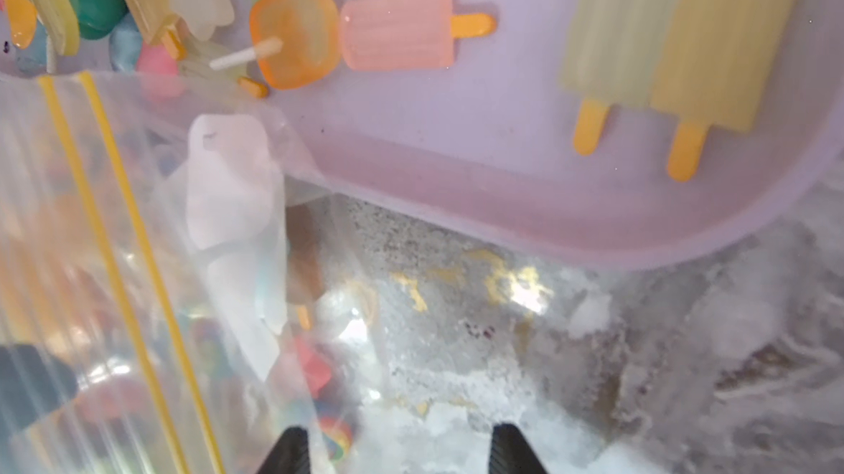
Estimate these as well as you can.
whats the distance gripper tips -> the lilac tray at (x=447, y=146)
I'd put it at 59 mm.
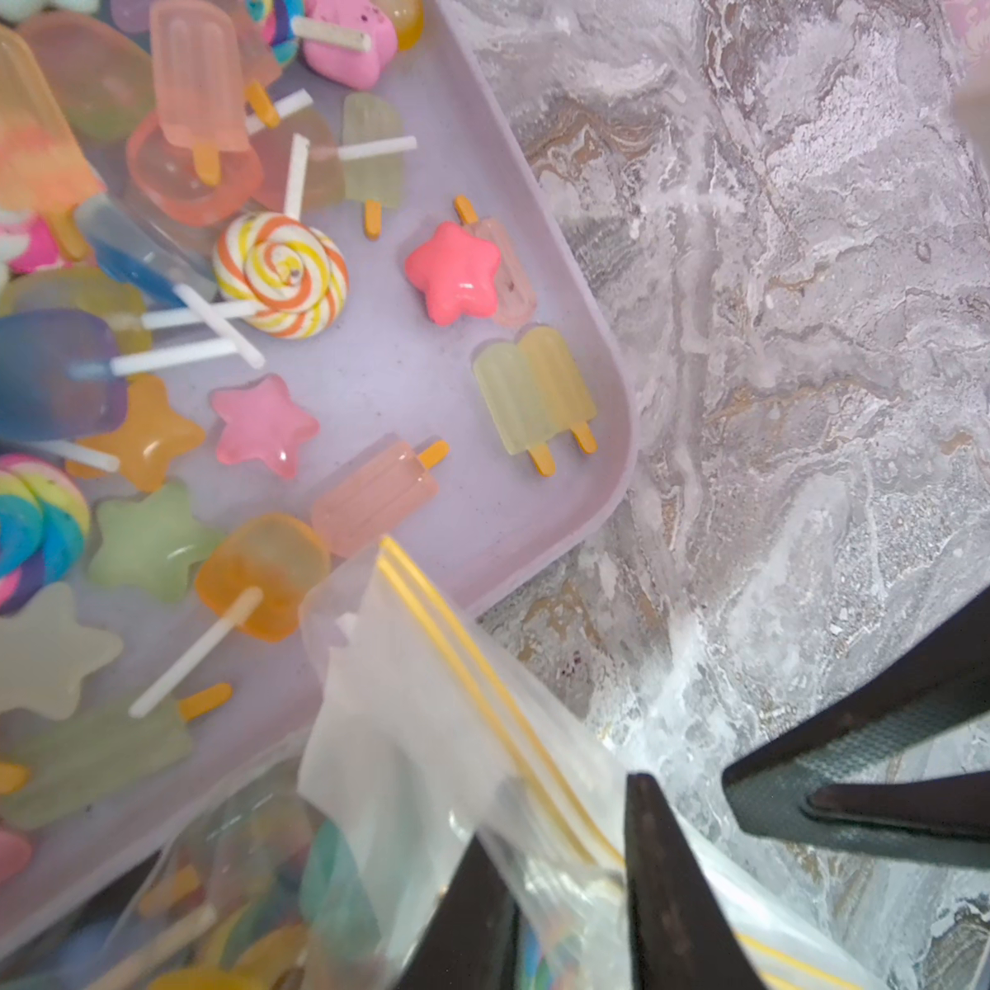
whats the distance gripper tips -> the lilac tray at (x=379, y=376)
I'd put it at 99 mm.
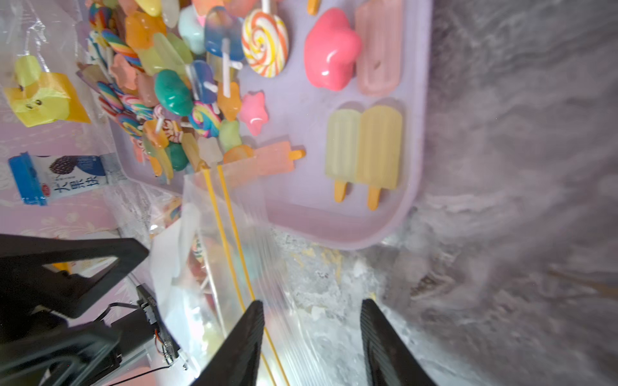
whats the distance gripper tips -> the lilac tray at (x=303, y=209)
I'd put it at 46 mm.
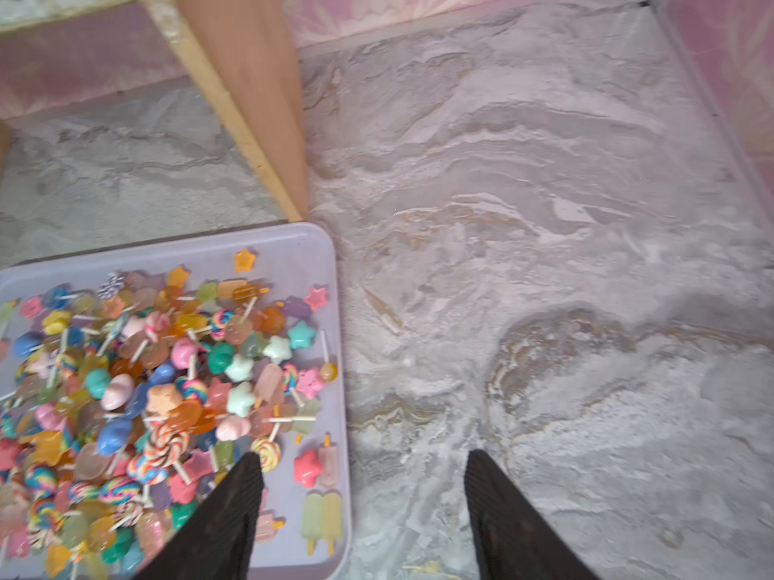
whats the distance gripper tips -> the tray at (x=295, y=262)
I'd put it at 236 mm.
